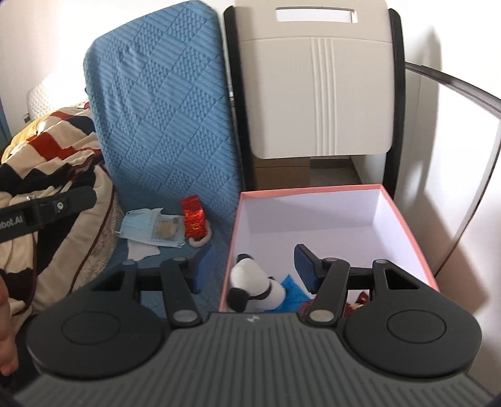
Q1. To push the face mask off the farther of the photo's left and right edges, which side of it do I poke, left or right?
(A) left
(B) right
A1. (A)

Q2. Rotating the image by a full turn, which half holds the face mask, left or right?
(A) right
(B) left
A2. (B)

